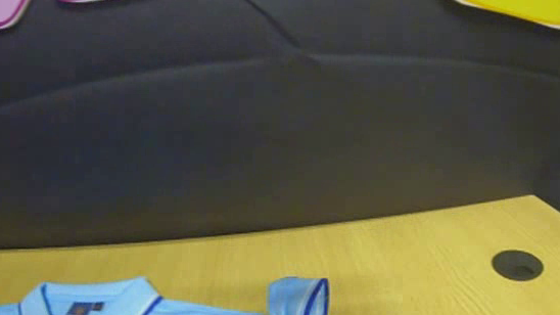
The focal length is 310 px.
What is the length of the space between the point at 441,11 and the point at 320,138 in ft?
0.640

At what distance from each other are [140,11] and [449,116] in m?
0.318

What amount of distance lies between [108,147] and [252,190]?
16.0 cm

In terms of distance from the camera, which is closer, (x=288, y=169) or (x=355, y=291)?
(x=355, y=291)

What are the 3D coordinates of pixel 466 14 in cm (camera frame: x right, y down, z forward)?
(17.5, -17.3, 22.1)

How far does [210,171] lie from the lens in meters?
0.305

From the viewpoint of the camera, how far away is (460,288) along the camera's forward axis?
0.204m

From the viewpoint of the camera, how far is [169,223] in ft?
1.066

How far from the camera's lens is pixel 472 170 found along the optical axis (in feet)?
1.102

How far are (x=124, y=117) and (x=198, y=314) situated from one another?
20.7 cm

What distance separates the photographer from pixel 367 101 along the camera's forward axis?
28.2 centimetres

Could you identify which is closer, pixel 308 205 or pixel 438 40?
pixel 438 40

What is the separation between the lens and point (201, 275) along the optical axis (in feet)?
0.860

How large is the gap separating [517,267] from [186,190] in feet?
1.153

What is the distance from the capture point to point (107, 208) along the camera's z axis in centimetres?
30.6

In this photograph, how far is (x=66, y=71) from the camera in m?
0.214

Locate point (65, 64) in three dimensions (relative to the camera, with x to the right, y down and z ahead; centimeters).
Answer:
(-19.0, -10.8, 20.9)

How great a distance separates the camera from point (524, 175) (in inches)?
13.70

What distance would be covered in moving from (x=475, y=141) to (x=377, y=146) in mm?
135

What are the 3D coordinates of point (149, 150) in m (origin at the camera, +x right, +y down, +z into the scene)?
(-0.126, -0.012, 0.283)
